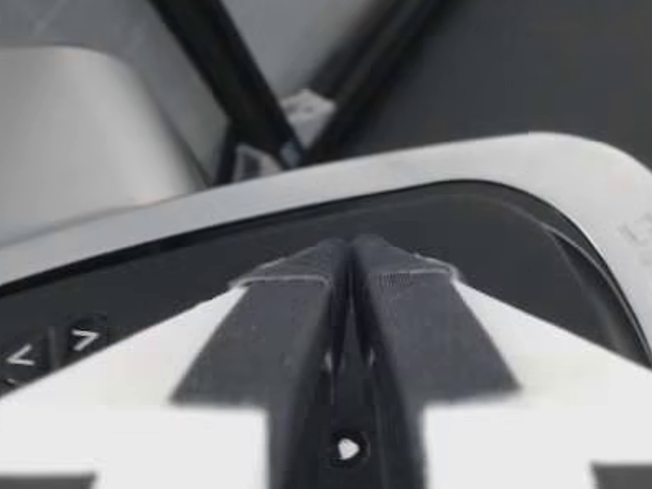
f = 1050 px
**What's the depth of the dark lid seen at (532, 256) in this frame? Answer in millimetres. A rough figure will do. Return JSON.**
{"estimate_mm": 194}

**please estimate depth for point (191, 176)
Answer in millimetres. A rough figure will do. Return JSON.**
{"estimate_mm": 246}

**So how far is the dark lid seen at (532, 256) from point (358, 206)? Answer in millimetres. A rough figure will do. Return JSON.**
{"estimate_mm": 34}

**farther from camera: point (358, 206) than point (211, 55)? Return JSON.**
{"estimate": false}

**Let me know the depth of point (377, 219). Answer in millimetres. A rough figure will do. Return JSON.**
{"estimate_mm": 199}

**Work out how far point (211, 55) is from point (274, 228). Answer in millimetres. A rough figure will do. Return JSON.**
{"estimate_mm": 242}

